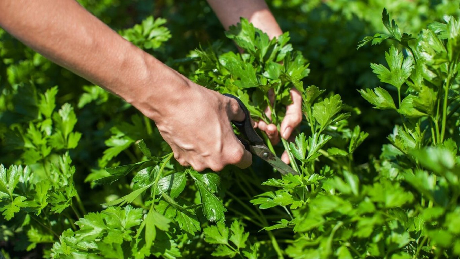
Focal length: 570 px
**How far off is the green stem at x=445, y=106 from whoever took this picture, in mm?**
The green stem at x=445, y=106 appears at a camera distance of 597 mm.

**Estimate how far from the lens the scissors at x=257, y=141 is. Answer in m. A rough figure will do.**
Measured from the camera, the scissors at x=257, y=141 is 0.67 m away.

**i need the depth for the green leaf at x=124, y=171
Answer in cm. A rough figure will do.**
The green leaf at x=124, y=171 has a depth from the camera of 64 cm.

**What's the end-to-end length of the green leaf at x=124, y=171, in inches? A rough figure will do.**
End to end, the green leaf at x=124, y=171 spans about 3 in.

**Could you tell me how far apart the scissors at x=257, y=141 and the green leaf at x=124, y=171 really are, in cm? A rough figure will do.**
Taking depth into account, the scissors at x=257, y=141 and the green leaf at x=124, y=171 are 16 cm apart.

